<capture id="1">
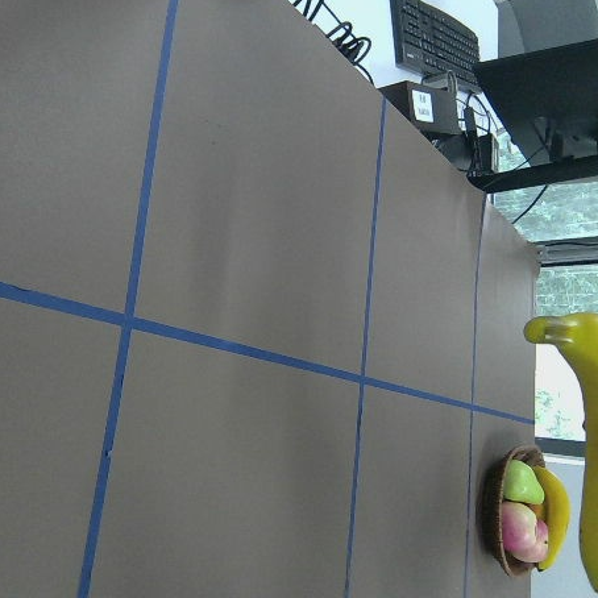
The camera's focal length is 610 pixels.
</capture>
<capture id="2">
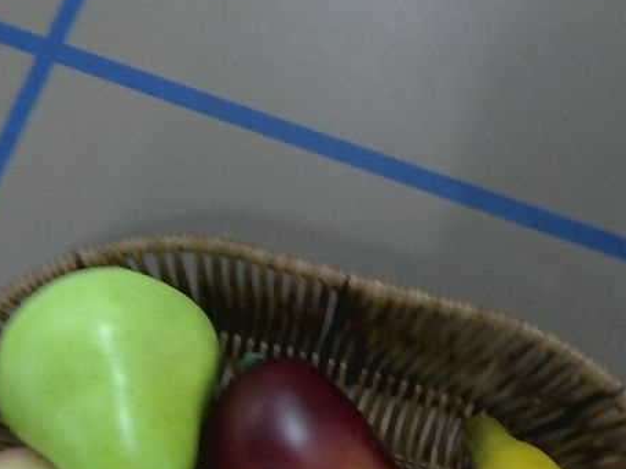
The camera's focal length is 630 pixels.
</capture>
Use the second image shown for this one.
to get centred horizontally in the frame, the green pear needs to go right.
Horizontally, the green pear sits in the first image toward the right.
